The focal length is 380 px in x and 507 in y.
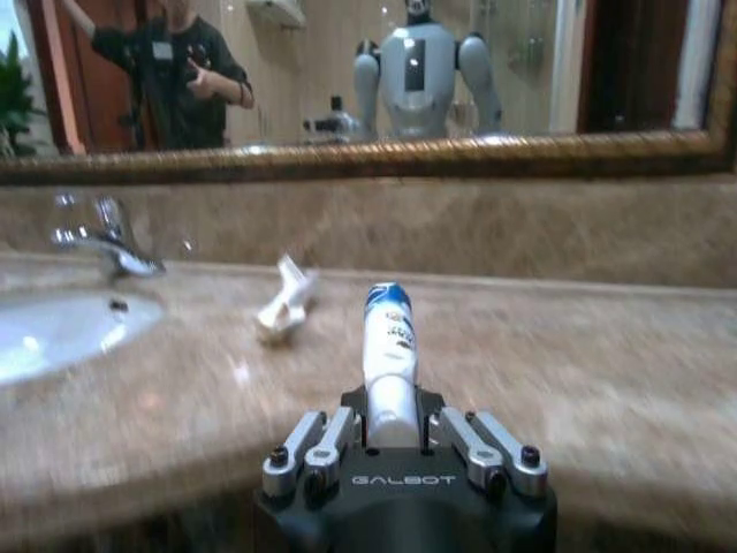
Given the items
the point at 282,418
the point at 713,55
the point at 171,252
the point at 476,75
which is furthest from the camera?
the point at 476,75

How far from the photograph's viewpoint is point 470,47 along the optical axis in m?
1.32

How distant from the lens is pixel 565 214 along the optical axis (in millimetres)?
528

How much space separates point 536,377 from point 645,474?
0.369 ft

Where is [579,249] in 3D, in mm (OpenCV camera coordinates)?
(301, -38, 534)

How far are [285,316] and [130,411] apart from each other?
183mm

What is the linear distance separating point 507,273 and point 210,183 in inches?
19.92

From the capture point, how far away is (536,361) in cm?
40.3

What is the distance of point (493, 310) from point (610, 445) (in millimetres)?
225

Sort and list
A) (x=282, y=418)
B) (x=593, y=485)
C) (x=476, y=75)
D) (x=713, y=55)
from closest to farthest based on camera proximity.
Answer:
(x=593, y=485)
(x=282, y=418)
(x=713, y=55)
(x=476, y=75)

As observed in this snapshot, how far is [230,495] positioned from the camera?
1.103 feet

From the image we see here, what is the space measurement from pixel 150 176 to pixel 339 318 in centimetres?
43.2

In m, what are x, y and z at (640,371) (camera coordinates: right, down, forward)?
(0.279, 0.067, 0.382)

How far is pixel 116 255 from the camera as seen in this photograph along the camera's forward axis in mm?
689

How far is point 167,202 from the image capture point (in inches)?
26.28

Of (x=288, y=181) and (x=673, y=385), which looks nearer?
(x=673, y=385)

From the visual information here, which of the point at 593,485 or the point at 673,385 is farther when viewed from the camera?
the point at 673,385

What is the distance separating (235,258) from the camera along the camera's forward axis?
2.240 feet

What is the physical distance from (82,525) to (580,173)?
0.62 metres

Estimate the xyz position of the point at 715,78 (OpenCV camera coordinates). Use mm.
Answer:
(457, -203, 491)

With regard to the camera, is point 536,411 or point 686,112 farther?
point 686,112

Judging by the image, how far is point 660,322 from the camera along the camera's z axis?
1.544 feet

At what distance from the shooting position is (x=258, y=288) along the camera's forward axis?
0.60 m
